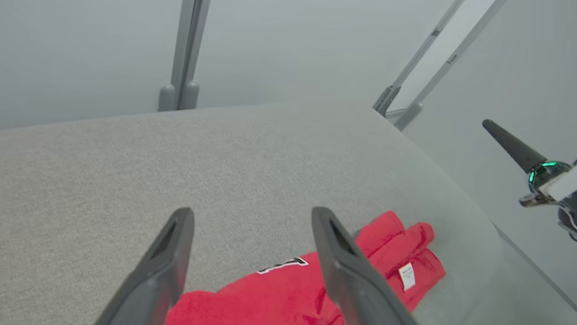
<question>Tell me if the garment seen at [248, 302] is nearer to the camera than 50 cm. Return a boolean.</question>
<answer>true</answer>
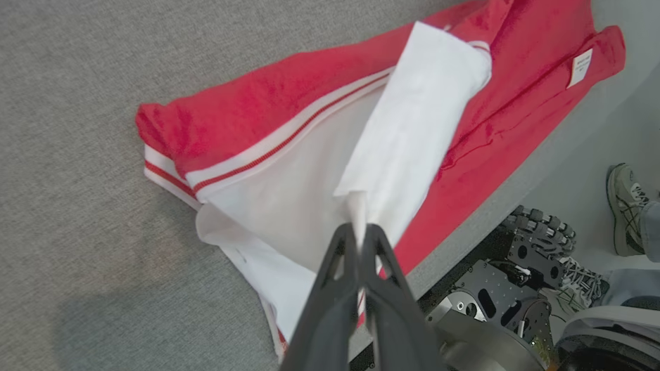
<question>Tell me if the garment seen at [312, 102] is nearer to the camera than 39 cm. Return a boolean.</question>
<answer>true</answer>
